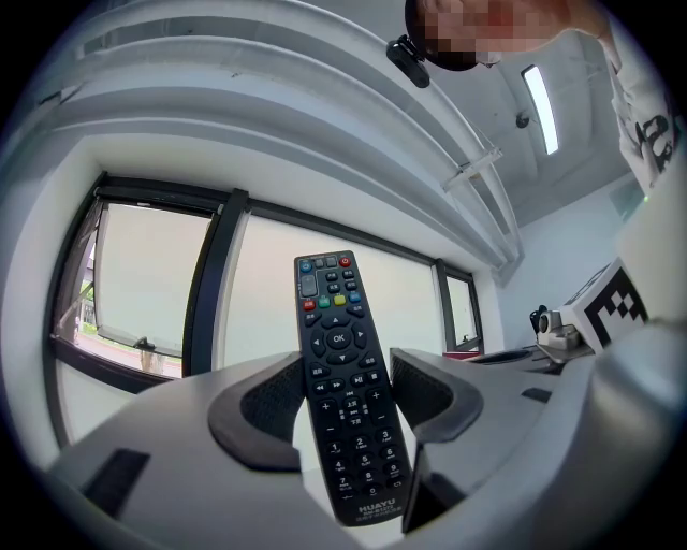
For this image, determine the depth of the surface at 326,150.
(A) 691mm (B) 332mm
A
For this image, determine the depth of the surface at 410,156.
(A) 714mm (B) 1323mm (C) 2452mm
A
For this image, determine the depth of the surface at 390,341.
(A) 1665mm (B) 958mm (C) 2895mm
B
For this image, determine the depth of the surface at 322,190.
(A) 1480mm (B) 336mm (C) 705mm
C
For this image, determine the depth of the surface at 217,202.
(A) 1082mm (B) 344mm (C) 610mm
C
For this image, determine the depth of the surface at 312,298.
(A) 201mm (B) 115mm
B
